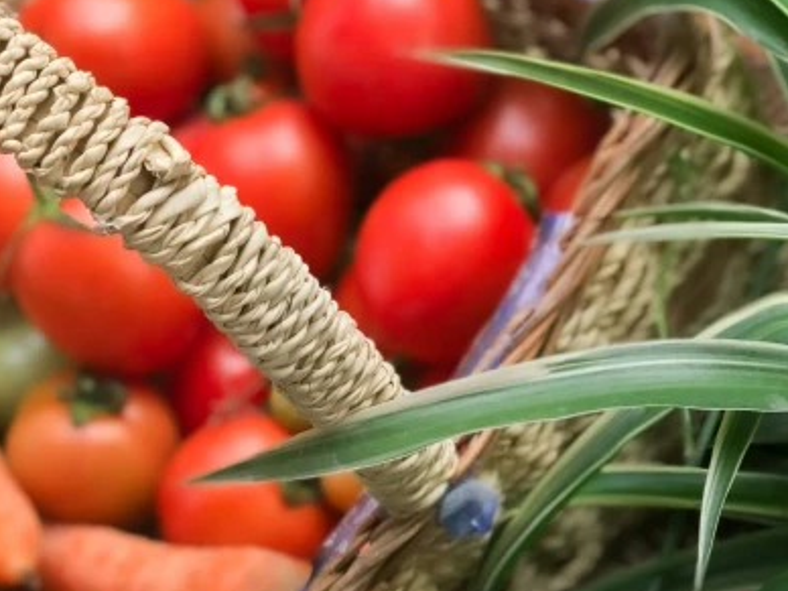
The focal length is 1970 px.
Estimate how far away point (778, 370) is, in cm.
52.3
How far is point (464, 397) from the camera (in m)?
0.519
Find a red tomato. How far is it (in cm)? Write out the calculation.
Pixel: (439, 256)
Edges: (397, 354), (478, 165)
Size in the image = √((478 − 397)² + (354 − 165)²) = 206 px
Physical size ≈ 6.8 cm
Depth = focal length × physical size / size in the image = 1970 × 6.8 / 206 = 65.0 cm
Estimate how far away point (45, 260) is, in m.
0.670
